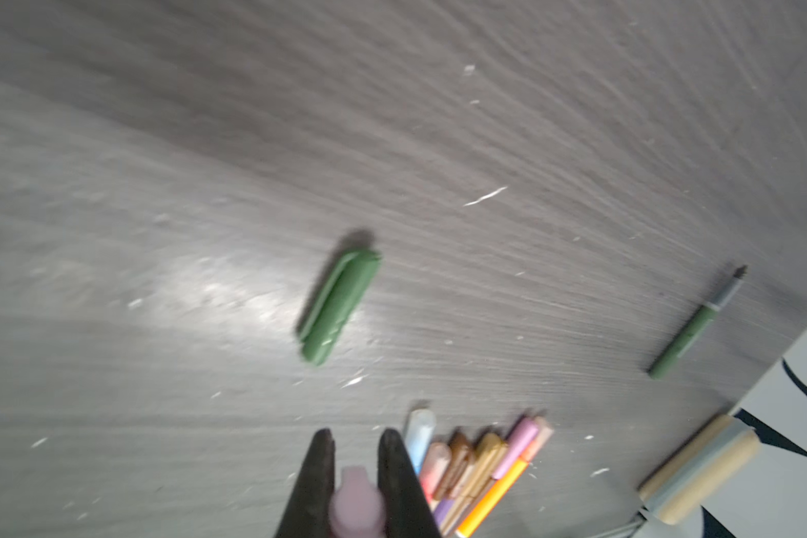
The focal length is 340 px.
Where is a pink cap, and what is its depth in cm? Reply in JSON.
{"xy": [523, 433], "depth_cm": 28.3}
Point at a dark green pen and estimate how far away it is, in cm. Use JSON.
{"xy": [711, 307], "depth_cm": 31.3}
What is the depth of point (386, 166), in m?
0.145
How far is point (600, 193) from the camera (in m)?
0.202
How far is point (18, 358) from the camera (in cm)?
12.5
